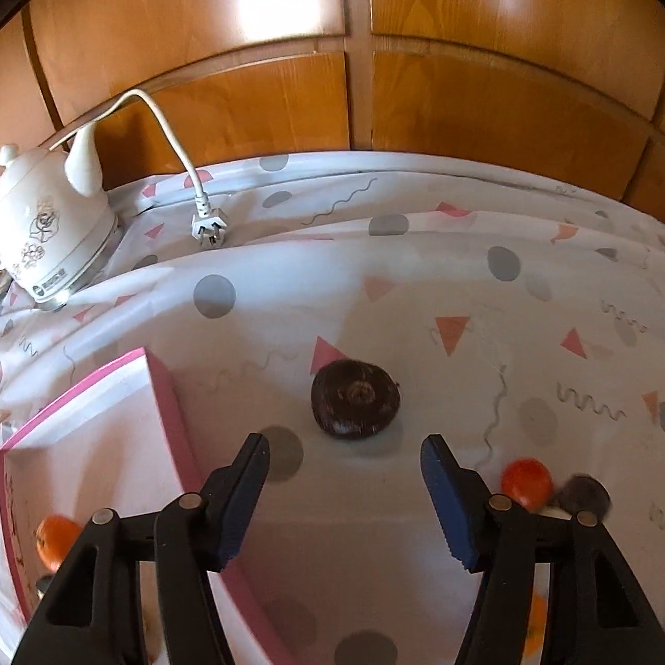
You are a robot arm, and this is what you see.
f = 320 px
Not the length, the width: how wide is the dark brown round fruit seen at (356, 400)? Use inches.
Looks like 1.8 in.
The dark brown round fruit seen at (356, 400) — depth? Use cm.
Roughly 15.3 cm from the viewpoint.
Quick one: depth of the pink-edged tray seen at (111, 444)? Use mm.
Roughly 158 mm.
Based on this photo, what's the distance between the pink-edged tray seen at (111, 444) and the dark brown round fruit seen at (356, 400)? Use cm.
It's about 16.1 cm.
